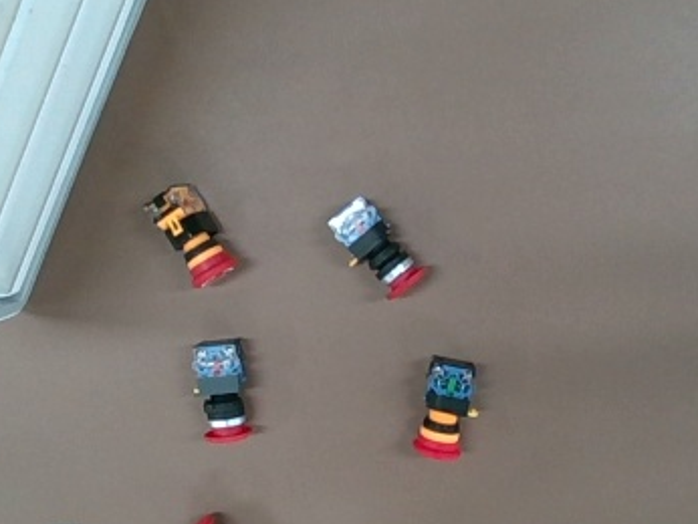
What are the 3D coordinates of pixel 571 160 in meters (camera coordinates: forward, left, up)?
(0.597, -0.171, 0.078)

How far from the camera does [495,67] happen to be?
0.593 metres

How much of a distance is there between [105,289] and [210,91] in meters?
0.178

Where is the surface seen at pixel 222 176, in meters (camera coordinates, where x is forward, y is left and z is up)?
(0.614, 0.098, 0.067)

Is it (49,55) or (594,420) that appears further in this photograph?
(594,420)

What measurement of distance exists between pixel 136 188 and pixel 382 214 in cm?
19.4

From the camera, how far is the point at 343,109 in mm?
603

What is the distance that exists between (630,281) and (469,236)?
5.15 inches

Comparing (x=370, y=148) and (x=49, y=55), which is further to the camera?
(x=370, y=148)

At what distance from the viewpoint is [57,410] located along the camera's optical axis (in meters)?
0.641

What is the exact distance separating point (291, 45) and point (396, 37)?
0.262 ft

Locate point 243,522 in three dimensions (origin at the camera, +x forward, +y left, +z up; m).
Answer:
(0.643, 0.087, -0.216)

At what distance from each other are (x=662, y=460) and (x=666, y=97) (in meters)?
0.286

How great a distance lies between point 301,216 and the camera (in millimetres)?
613

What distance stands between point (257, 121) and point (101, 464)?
0.308m

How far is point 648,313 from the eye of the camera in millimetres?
606

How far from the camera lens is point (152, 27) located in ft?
1.983

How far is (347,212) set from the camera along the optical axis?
1.918 feet

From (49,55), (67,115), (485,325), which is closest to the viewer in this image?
(49,55)

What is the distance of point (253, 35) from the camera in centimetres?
60.1

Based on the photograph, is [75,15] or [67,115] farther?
[67,115]

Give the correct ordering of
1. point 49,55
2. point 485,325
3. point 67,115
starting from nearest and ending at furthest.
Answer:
point 49,55 → point 67,115 → point 485,325

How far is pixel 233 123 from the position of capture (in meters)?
0.609
